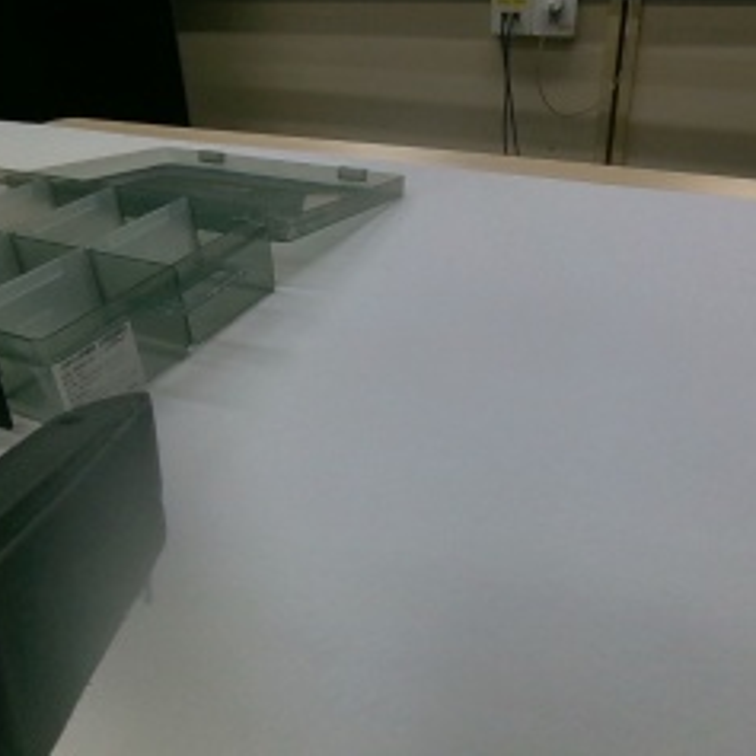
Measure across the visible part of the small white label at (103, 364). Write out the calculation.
Physical size ~ 3.1 cm
Edge pixels: (55, 381), (134, 354)
Size in the image = sqrt((134 - 55)**2 + (381 - 354)**2) = 83 px
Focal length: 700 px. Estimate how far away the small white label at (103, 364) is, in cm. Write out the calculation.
Distance = focal length * physical size / size in the image = 700 * 3.1 / 83 = 26.1 cm
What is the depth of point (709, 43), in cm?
136.4
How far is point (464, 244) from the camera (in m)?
0.374
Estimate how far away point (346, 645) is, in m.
0.175
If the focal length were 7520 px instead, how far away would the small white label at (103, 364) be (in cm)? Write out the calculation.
Distance = focal length * physical size / size in the image = 7520 * 3.1 / 83 = 280.9 cm
